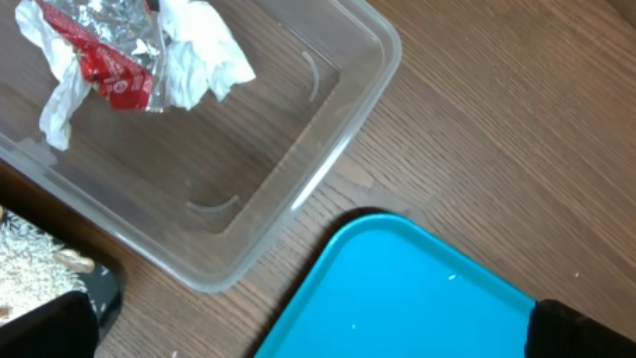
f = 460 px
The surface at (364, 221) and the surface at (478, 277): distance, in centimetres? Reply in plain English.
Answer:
Roughly 11.1 cm.
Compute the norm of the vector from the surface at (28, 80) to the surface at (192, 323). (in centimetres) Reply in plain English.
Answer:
Just about 21.2 cm.
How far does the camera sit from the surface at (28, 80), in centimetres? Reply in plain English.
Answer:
The depth is 31.5 cm.
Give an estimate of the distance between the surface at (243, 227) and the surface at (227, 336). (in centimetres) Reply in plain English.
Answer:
About 8.4 cm, straight-line.
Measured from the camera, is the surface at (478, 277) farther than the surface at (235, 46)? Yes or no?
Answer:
yes
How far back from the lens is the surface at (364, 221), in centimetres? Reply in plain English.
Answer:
Roughly 35.2 cm.
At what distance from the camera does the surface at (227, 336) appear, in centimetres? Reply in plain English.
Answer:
Its depth is about 35.1 cm.
